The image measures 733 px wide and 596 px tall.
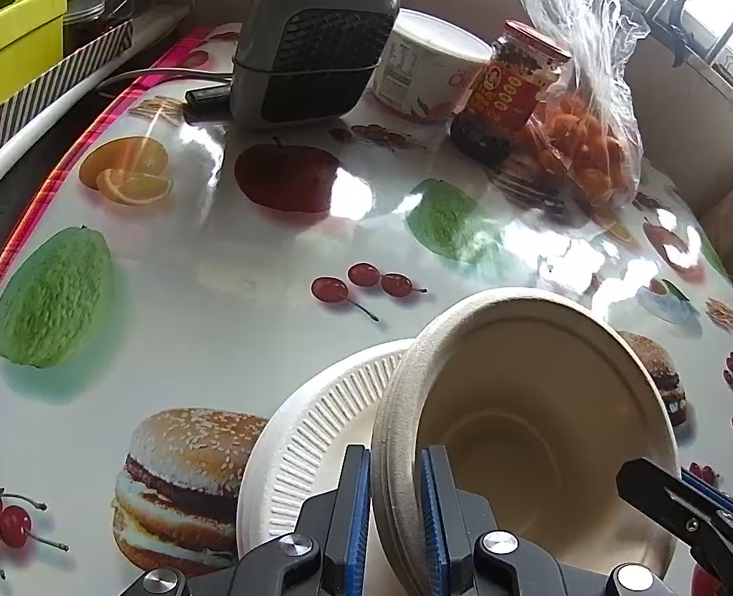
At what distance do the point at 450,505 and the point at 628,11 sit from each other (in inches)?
21.47

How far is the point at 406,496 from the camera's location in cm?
10.2

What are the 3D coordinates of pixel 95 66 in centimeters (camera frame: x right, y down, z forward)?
(-27.9, -24.6, 34.5)

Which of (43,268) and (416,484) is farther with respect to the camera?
(43,268)

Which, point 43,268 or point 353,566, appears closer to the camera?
point 353,566

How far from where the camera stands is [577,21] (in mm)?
355

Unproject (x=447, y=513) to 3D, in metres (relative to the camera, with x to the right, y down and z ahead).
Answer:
(0.017, 0.045, 0.084)

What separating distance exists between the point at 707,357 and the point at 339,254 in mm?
371

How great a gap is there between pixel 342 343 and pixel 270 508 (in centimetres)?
10.6

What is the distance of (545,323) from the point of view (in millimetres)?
163

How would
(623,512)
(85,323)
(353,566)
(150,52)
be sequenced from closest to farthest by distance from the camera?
1. (353,566)
2. (623,512)
3. (85,323)
4. (150,52)

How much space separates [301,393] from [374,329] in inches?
3.04

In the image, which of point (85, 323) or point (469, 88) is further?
point (469, 88)

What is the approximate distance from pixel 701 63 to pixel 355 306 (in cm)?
72.8

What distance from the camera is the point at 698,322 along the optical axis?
0.369 m

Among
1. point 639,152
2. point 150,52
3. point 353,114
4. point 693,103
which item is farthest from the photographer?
point 693,103

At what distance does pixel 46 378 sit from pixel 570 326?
23.8cm

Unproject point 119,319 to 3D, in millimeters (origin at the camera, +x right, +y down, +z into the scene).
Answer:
(-126, 8, 199)

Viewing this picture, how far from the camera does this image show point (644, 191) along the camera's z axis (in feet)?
1.705

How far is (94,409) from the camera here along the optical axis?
0.169 meters

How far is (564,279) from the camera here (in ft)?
1.064

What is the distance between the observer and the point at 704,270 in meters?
0.435

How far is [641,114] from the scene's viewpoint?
0.581 meters
